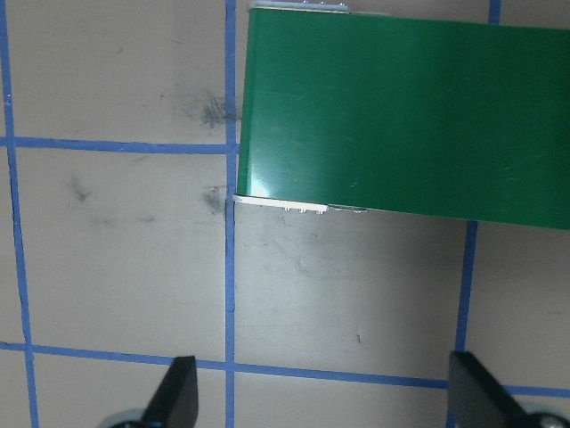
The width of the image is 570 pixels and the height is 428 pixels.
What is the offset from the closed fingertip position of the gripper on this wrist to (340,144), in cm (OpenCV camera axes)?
(3.0, -11.5, 17.5)

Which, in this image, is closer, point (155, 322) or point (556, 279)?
point (556, 279)

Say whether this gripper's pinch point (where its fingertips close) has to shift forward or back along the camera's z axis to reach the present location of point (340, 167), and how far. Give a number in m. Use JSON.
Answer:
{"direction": "forward", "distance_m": 0.176}

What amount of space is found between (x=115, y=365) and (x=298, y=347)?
213 mm

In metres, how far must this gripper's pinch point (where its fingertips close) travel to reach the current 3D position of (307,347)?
0.294

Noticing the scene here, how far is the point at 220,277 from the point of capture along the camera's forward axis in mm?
440

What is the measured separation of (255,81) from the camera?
335 millimetres

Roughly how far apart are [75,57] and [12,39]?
0.072 m

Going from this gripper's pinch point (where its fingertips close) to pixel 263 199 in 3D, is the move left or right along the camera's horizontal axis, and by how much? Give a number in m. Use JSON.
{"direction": "left", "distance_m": 0.034}

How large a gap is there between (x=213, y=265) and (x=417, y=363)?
0.781ft

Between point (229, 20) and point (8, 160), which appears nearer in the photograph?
point (229, 20)

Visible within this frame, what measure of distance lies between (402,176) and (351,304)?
16.0cm

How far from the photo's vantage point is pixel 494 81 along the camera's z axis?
319 millimetres

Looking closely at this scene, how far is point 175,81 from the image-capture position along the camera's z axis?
41.2 centimetres

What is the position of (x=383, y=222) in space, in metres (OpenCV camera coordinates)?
(0.094, 0.009, 0.412)

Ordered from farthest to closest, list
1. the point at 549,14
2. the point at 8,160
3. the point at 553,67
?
the point at 8,160 > the point at 549,14 > the point at 553,67

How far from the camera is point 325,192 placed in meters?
0.340

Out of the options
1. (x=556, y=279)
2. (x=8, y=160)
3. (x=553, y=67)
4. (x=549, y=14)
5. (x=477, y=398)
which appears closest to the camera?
(x=477, y=398)

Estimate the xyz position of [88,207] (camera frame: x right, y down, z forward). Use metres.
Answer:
(-0.215, -0.006, 0.443)

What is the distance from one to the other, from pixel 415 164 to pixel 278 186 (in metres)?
0.112

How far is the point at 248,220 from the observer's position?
1.399 ft

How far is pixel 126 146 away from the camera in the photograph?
428 mm

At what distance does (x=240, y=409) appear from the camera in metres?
0.462

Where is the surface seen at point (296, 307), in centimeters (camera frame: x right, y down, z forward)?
(0.8, 9.9, 43.6)

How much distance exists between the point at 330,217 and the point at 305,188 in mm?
84

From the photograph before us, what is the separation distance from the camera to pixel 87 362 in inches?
18.63

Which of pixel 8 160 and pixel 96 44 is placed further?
pixel 8 160
